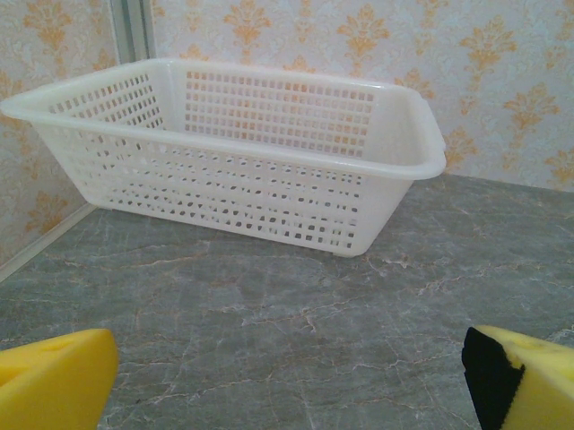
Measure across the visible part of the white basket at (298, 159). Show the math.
Physical span ≈ 29.0 cm
Edges: (32, 123), (424, 178)
Span in pixels = √((424 − 32)² + (178 − 123)²) = 396 px
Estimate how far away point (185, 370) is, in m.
0.210
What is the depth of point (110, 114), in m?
0.385
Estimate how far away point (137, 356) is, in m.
0.216
